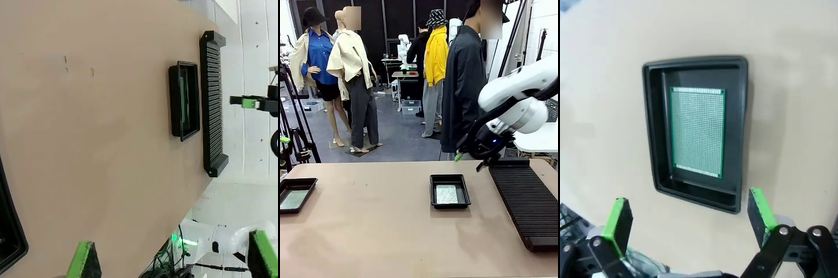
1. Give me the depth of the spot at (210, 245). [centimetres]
103.7 cm
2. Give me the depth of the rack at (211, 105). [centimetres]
88.8 cm
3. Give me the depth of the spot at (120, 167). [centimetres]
48.0 cm
